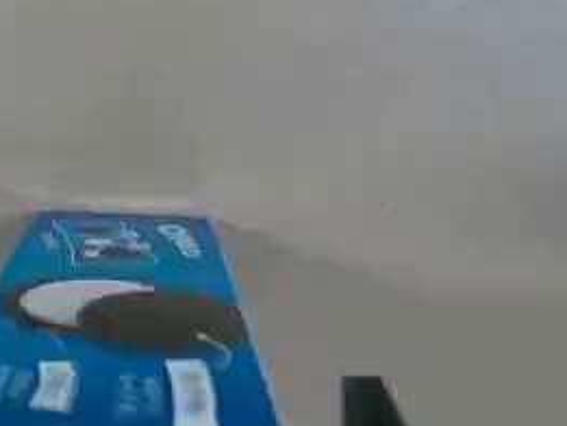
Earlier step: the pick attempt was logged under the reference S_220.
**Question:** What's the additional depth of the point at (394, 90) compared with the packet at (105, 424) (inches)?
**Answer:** 6

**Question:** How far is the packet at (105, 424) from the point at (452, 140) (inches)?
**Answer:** 8

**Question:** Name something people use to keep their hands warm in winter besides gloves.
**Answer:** Mittens

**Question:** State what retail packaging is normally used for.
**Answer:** Holding and displaying a product

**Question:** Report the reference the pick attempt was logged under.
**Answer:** The pick attempt was logged under the reference S_220.

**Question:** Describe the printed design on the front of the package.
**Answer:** It shows a large dark oval shape overlapping a white one, with white lettering and small white labels around them.

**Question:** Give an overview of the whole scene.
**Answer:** A blue printed package lies at the left on a plain, greyish surface. A dark object, probably part of the gripper, pokes in at the bottom edge. The rest of the view is mostly empty and a little blurry.

